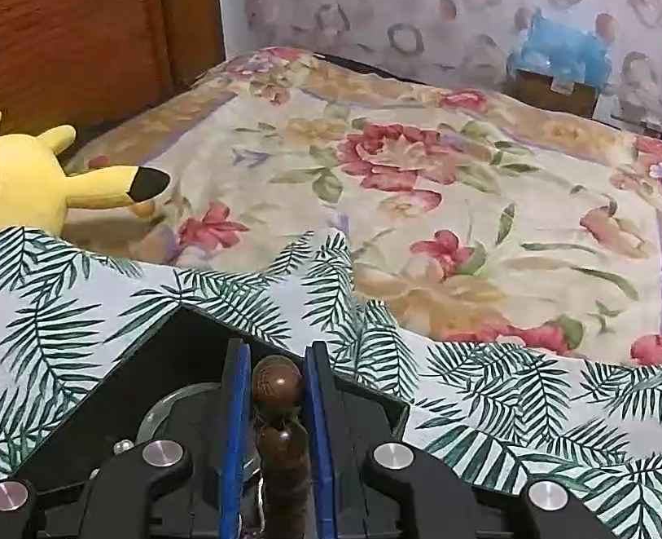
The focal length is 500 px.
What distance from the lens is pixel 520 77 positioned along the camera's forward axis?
5.089 ft

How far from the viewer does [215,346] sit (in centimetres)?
25.1

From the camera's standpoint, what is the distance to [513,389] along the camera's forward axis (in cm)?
55.9

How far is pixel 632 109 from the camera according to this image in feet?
5.165

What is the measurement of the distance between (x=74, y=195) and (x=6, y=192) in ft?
0.359

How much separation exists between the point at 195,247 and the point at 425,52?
1.484 m

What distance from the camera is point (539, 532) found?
0.211ft

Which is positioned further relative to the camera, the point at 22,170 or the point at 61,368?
the point at 22,170

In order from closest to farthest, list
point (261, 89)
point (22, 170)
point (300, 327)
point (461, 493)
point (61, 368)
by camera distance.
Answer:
point (461, 493) → point (61, 368) → point (300, 327) → point (22, 170) → point (261, 89)

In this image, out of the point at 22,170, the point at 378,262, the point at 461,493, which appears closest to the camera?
the point at 461,493

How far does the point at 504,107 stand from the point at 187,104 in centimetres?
78.4

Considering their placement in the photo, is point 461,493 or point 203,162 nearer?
point 461,493

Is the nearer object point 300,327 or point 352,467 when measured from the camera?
point 352,467

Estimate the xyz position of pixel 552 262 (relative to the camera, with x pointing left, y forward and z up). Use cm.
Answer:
(-36.4, 76.9, 0.6)

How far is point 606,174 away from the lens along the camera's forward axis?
3.182 ft

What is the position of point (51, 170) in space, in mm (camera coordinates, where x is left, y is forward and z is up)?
(414, 656, 143)

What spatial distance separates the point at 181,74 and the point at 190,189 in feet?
1.997

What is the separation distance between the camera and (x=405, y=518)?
0.235 feet

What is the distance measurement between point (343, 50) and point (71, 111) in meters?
1.327

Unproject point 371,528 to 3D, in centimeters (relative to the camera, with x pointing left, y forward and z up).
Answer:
(-0.7, 7.1, -4.0)

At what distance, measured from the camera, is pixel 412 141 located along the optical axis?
106.4 centimetres

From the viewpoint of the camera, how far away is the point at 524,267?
763mm

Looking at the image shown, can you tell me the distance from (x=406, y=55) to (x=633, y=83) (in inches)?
36.30
